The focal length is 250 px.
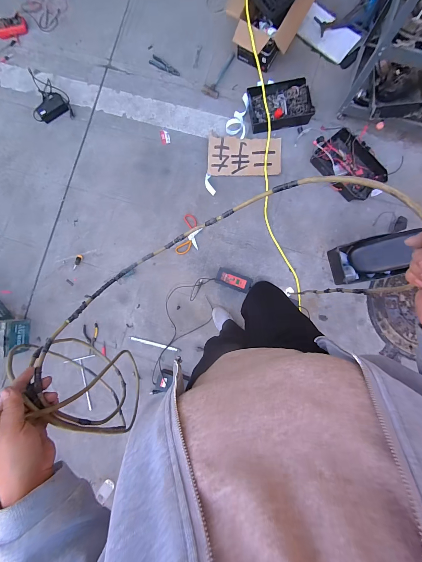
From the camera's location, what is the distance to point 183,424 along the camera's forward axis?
22.0cm

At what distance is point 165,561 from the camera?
0.502 ft

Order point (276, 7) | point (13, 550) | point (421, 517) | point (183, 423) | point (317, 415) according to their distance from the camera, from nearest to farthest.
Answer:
1. point (421, 517)
2. point (317, 415)
3. point (183, 423)
4. point (13, 550)
5. point (276, 7)

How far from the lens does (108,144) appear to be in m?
1.35

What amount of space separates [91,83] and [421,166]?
6.176 ft

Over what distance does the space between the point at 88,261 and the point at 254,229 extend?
2.950 ft

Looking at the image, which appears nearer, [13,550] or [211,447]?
[211,447]

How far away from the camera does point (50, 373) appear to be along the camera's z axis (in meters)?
1.21

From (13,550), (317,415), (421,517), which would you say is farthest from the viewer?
(13,550)

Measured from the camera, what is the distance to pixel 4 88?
1.38m

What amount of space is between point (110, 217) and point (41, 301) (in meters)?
0.57

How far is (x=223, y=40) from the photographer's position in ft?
4.47

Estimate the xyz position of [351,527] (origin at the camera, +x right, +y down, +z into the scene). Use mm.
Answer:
(76, 134, 137)

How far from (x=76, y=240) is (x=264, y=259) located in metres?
1.01

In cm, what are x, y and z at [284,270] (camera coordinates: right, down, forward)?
(38.4, -5.4, 130.5)

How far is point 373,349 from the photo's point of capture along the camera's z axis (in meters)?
1.29

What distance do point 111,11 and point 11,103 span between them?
79.1 centimetres

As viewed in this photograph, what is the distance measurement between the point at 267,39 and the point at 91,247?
138.5 cm

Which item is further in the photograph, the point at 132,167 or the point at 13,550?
the point at 132,167

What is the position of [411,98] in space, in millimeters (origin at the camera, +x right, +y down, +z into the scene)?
(917, -836, 1144)

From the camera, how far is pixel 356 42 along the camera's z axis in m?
1.37

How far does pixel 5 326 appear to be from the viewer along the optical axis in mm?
1138

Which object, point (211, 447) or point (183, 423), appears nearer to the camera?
point (211, 447)
